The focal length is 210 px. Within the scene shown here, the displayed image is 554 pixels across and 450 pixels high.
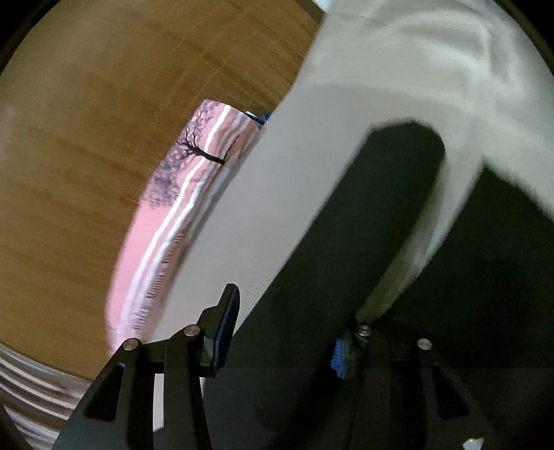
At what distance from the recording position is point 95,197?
352 millimetres

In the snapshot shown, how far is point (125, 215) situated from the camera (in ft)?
1.377

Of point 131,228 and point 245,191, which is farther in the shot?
point 131,228

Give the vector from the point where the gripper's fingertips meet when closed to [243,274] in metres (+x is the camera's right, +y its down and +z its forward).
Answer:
(-0.037, 0.007, 0.105)

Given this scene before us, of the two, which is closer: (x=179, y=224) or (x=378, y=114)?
(x=378, y=114)

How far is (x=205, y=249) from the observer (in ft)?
1.034

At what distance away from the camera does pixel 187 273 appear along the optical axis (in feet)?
1.102

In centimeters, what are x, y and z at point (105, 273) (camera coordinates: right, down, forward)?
(-49.0, 10.8, 46.4)

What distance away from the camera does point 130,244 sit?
0.343 meters

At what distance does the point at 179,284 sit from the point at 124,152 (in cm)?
29.8

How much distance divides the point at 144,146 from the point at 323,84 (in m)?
0.361

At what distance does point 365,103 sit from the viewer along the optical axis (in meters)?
0.187

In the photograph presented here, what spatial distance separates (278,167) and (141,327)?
16.81 inches

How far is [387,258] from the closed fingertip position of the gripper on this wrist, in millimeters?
71

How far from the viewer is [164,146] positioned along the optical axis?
380mm

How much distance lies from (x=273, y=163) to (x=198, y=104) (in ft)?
0.827

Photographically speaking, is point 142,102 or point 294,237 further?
point 142,102

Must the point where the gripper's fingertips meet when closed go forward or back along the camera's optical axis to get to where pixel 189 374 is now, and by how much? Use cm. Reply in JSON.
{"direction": "back", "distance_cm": 7.5}

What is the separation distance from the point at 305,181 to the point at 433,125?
14.1 centimetres

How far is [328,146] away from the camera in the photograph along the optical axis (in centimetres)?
20.6

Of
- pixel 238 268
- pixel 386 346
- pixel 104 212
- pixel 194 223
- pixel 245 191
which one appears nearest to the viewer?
pixel 386 346

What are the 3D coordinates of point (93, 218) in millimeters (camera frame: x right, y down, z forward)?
(-437, -41, 374)

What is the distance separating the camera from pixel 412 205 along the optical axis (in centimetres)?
11.2

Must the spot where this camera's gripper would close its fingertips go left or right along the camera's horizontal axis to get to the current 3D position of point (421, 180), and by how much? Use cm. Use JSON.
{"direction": "right", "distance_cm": 9.2}

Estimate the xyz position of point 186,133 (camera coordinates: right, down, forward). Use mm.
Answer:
(-147, -169, 304)

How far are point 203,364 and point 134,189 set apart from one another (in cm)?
46.8

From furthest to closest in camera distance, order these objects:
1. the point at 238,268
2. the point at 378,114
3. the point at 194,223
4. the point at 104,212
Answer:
the point at 104,212, the point at 194,223, the point at 238,268, the point at 378,114
